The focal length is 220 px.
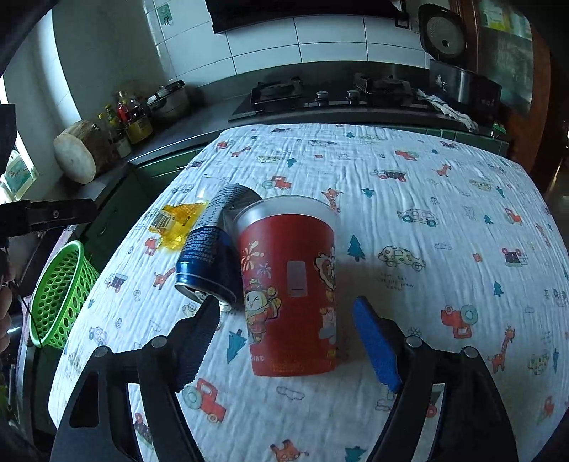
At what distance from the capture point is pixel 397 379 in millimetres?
60

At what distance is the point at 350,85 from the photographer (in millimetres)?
775

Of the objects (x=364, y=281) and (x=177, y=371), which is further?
(x=364, y=281)

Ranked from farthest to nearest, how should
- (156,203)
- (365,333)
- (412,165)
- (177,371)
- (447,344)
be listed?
1. (156,203)
2. (412,165)
3. (447,344)
4. (365,333)
5. (177,371)

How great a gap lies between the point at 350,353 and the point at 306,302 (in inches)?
2.91

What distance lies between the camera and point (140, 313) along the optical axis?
0.694ft

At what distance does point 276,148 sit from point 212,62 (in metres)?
0.894

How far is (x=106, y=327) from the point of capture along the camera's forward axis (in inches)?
8.01

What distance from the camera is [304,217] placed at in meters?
0.147

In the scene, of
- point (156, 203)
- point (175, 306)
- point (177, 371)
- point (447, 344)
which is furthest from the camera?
point (156, 203)

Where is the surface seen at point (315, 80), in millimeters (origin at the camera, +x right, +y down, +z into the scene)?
(156, -788, 845)

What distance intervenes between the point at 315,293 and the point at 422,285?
0.122 meters

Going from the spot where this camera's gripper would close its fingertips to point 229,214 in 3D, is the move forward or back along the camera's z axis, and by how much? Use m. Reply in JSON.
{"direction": "forward", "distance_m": 0.050}

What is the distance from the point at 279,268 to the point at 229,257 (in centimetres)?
5.5

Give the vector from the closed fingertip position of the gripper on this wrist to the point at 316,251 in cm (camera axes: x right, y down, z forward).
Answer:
(2.0, -3.0, 1.2)

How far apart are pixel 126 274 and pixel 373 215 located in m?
0.345

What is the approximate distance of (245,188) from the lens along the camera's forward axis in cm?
20.3

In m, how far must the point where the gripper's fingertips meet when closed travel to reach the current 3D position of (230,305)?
0.067

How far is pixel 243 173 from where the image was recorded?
355 millimetres

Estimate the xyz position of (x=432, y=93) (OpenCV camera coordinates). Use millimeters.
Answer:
(637, -635, 605)

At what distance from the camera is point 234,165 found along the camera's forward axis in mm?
381

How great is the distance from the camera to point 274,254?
136 millimetres

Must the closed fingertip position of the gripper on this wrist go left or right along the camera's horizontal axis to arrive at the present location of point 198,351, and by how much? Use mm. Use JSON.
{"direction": "left", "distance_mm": 39}

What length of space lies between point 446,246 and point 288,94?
77.5cm

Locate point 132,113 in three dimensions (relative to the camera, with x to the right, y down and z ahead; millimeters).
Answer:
(-671, -569, 670)

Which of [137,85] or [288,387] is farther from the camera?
[137,85]

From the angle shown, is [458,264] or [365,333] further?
[458,264]
